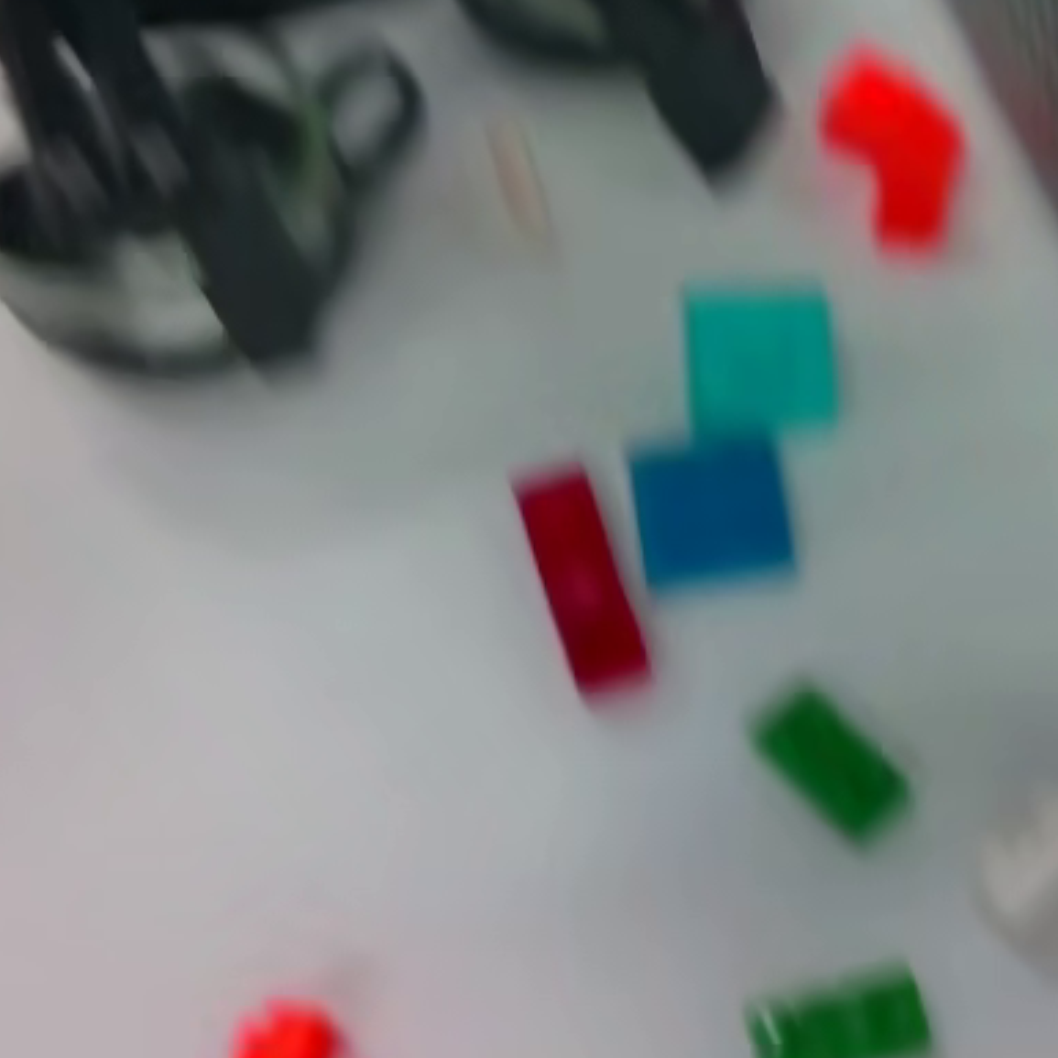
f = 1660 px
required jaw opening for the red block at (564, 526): 0.014 m
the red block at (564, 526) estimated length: 0.047 m
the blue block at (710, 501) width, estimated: 0.031 m
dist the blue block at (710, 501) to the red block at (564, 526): 0.031 m
